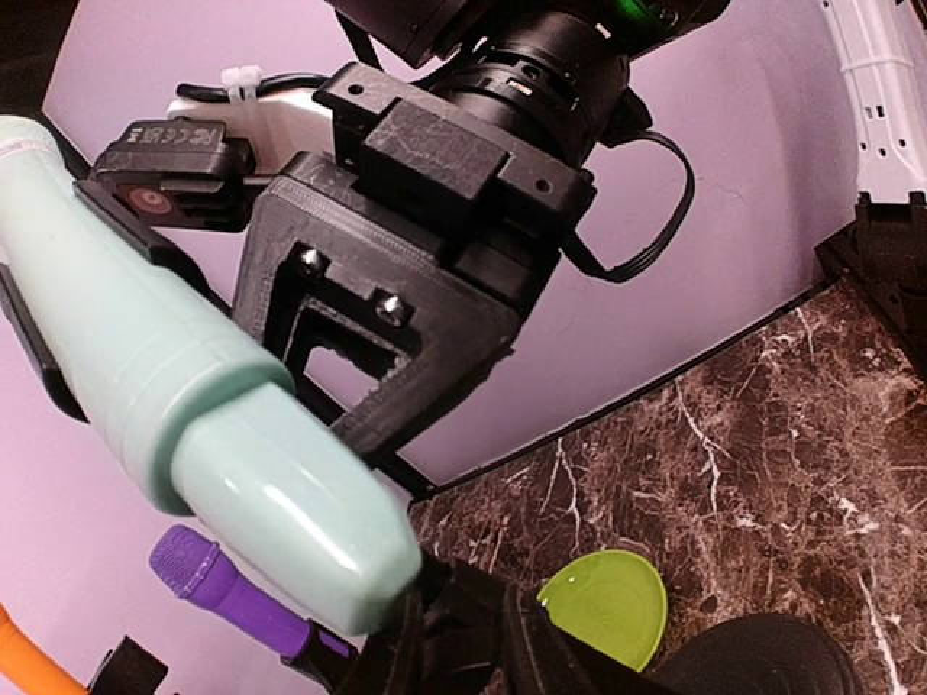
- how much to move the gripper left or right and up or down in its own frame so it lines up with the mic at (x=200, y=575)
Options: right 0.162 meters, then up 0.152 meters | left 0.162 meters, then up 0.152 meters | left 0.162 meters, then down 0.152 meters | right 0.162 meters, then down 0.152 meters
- left 0.162 meters, then down 0.152 meters
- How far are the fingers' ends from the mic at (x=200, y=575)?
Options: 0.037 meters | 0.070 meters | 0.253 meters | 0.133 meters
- 0.253 meters
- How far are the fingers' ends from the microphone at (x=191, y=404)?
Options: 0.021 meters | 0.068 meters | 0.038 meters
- 0.068 meters
